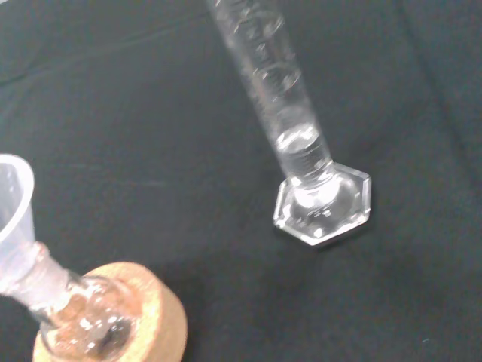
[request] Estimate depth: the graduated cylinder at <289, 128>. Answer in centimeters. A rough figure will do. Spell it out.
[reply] Twenty-three centimetres
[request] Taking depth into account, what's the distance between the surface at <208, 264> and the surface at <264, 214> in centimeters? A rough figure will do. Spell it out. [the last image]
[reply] Five centimetres
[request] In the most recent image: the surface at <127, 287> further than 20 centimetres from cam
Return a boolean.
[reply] True
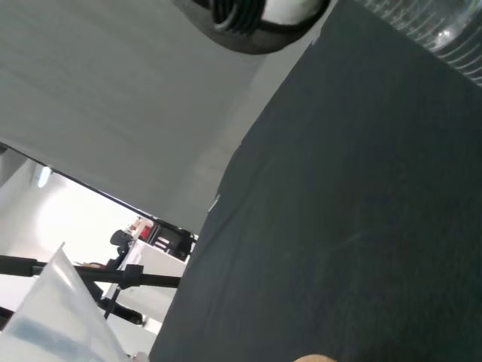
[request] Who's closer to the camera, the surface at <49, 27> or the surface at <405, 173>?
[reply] The surface at <405, 173>
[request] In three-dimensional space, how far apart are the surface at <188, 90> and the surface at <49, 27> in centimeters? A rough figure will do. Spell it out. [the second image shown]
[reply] Forty-five centimetres
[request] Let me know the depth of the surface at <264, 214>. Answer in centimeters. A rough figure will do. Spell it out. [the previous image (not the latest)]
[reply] Twenty-nine centimetres
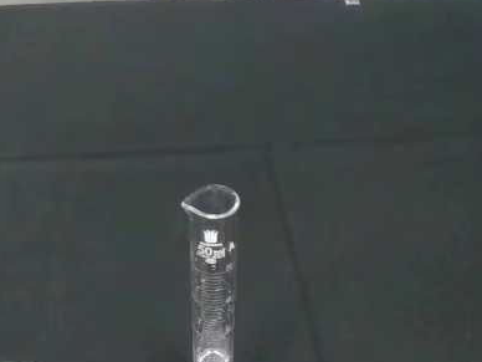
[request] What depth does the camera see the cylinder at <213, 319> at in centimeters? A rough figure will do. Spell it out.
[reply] Forty-five centimetres
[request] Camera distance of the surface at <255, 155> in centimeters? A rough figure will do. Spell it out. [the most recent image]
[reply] Seventy-six centimetres
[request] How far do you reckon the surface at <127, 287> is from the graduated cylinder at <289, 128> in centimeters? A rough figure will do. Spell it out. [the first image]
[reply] Twelve centimetres
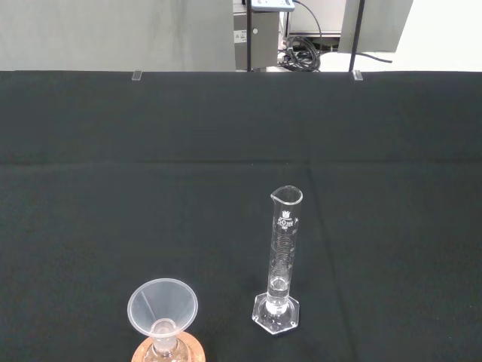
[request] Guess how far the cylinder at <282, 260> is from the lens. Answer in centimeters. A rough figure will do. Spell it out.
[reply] Forty-nine centimetres
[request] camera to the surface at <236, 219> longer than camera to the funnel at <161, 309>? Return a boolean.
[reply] True
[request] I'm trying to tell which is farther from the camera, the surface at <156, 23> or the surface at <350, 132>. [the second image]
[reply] The surface at <156, 23>
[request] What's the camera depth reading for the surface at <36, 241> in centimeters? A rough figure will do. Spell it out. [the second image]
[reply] Five hundred twenty-six centimetres
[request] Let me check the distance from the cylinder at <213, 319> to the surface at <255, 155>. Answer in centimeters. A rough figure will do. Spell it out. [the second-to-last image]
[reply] Thirty-three centimetres
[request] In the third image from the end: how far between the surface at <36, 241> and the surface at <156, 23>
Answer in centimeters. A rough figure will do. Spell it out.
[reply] Four hundred sixty-nine centimetres
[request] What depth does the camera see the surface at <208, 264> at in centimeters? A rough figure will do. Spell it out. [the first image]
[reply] Twenty-eight centimetres
